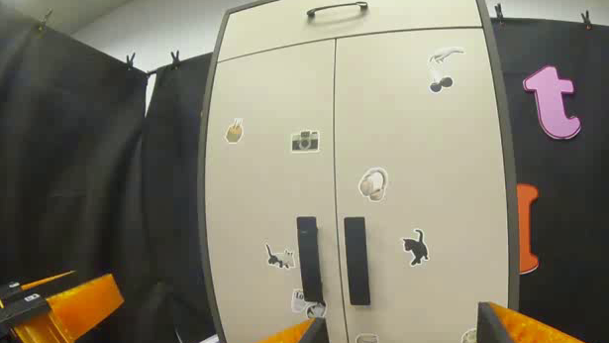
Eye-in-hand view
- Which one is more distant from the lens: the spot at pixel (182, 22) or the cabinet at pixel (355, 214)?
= spot at pixel (182, 22)
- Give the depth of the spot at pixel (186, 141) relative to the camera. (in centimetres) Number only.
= 129.5
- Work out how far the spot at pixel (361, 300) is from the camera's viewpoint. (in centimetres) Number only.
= 43.1
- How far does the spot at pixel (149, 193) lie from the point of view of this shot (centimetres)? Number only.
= 125.1
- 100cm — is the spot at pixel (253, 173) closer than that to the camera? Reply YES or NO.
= YES
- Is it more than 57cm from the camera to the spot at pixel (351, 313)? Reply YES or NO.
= NO
